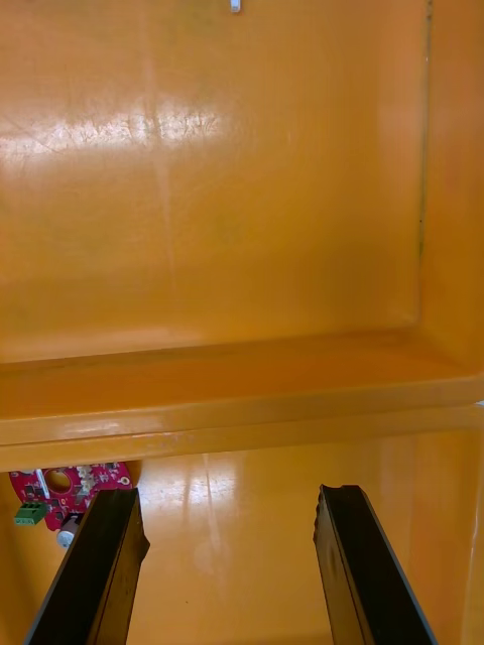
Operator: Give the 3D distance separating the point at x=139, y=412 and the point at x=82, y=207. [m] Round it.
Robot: about 0.12m
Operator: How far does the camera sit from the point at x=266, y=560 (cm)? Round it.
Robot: about 30cm
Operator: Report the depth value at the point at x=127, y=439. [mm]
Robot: about 200mm
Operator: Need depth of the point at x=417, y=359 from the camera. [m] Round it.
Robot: about 0.21m
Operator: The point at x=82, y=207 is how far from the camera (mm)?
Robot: about 230mm
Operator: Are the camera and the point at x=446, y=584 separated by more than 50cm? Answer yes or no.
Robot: no
